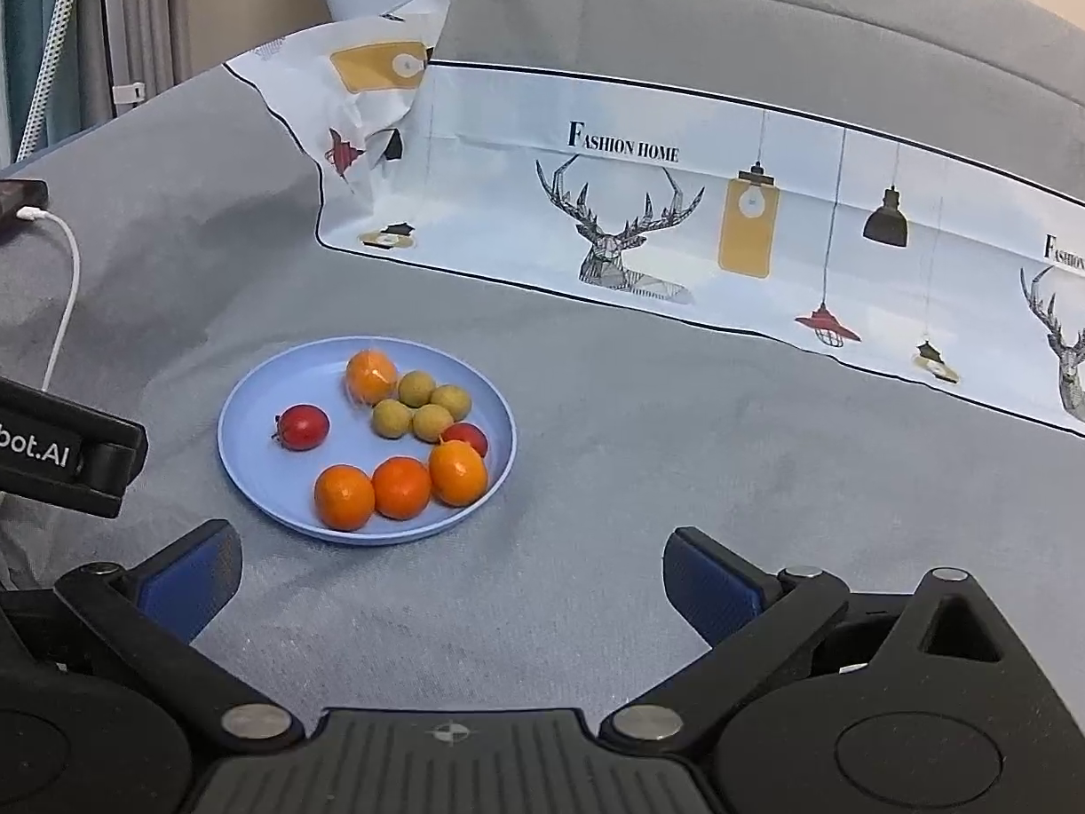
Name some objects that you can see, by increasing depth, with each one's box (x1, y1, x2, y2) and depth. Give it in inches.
orange fruit: [314, 465, 376, 532], 14.5 in
orange fruit: [372, 456, 432, 520], 15.1 in
orange fruit: [429, 441, 488, 507], 15.3 in
blue plate: [218, 336, 517, 546], 15.9 in
red tomato: [274, 404, 329, 451], 16.6 in
green-brown round fruit: [411, 403, 455, 444], 17.5 in
green-brown round fruit: [371, 399, 412, 439], 17.5 in
orange fruit: [345, 349, 399, 406], 18.2 in
green-brown round fruit: [431, 384, 471, 422], 18.3 in
green-brown round fruit: [397, 370, 436, 408], 18.6 in

